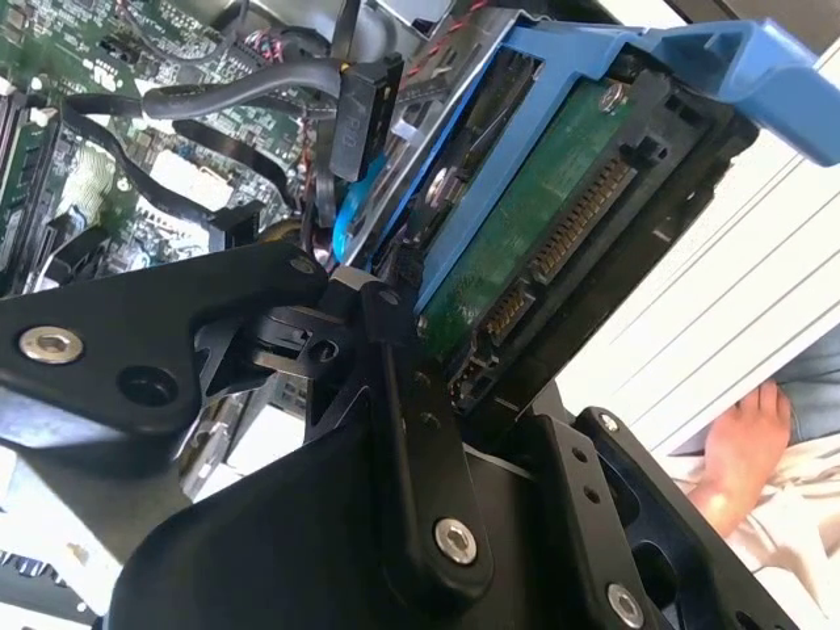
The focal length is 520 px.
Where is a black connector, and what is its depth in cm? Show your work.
Pixel: (369, 84)
Edge pixels: (348, 181), (375, 61)
Size in pixels = sqrt((375 - 348)**2 + (181 - 61)**2) = 123 px
Real size ~ 2.4 cm
Distance from the camera = focal length * real size / size in pixels = 520 * 2.4 / 123 = 10.1 cm
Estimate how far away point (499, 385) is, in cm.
10.9
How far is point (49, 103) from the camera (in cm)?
28.4
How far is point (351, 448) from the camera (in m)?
0.080
